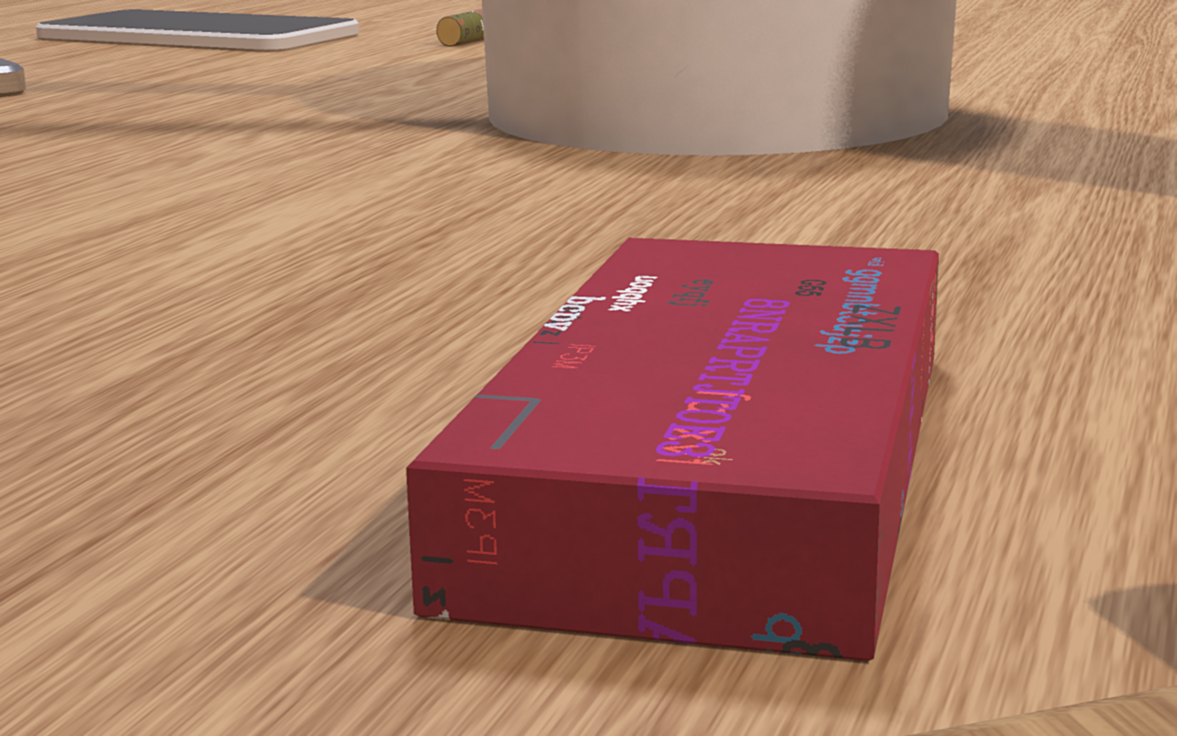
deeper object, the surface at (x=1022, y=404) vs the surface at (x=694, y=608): The surface at (x=1022, y=404)
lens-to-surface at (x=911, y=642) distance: 0.225 metres
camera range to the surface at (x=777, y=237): 0.440 metres
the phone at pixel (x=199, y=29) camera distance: 0.831 metres
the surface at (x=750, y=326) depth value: 0.284 metres
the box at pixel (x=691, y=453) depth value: 0.228 metres
